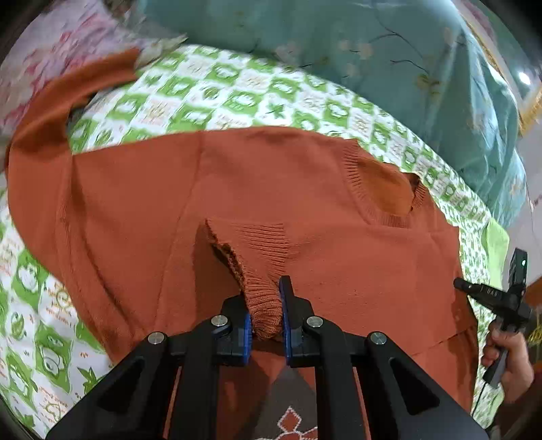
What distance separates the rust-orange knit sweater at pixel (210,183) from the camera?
about 15.7 cm
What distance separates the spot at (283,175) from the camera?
about 18.4 cm
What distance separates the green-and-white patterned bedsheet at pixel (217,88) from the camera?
about 19.9 cm
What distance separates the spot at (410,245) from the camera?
about 23.0 cm
